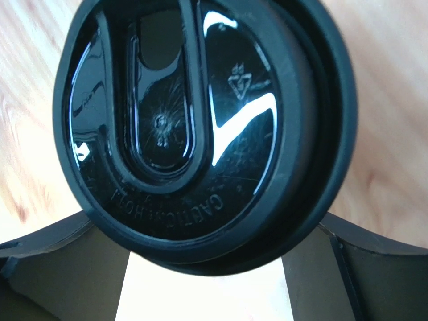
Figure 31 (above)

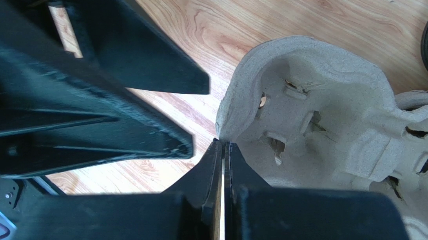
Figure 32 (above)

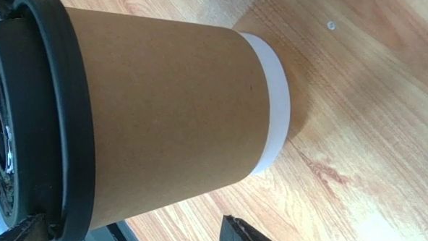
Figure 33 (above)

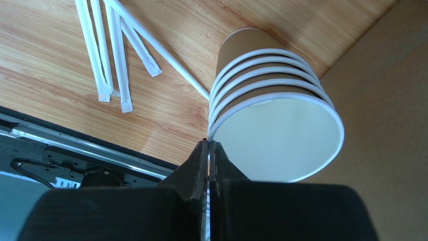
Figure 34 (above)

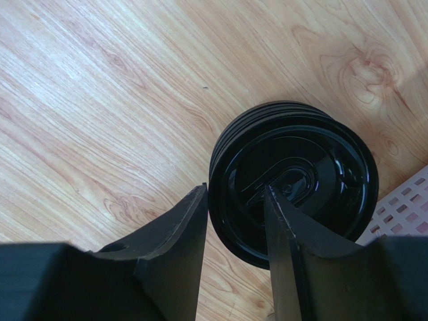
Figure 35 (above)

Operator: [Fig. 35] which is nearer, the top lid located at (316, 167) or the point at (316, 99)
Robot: The top lid located at (316, 167)
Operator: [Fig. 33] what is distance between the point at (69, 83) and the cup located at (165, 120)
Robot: Approximately 35 mm
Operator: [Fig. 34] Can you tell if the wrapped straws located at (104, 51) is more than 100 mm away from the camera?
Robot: Yes
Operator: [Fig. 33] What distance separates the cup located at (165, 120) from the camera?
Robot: Approximately 147 mm
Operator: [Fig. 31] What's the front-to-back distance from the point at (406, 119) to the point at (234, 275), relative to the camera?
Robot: Approximately 45 mm
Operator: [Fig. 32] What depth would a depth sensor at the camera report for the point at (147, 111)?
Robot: Approximately 99 mm
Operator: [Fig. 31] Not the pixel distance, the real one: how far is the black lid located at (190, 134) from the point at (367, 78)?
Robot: Approximately 111 mm
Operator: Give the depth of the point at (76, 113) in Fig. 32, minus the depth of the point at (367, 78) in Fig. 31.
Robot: -44 mm
